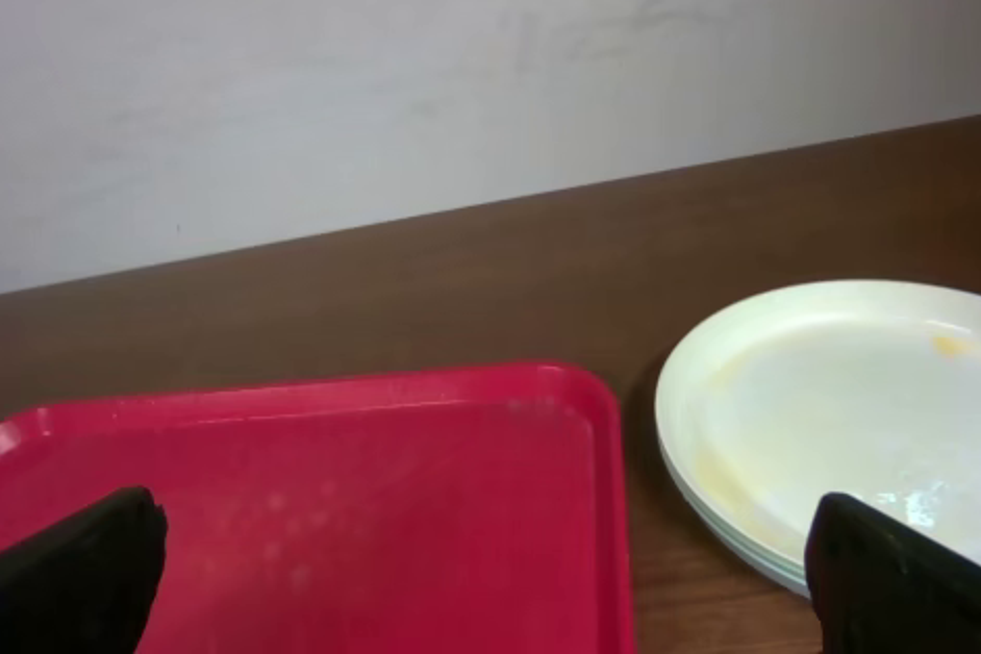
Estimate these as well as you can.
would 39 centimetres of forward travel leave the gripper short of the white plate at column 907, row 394 Nope.
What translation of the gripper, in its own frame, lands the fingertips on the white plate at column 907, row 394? Right 19.7 centimetres, down 10.9 centimetres, forward 19.2 centimetres.
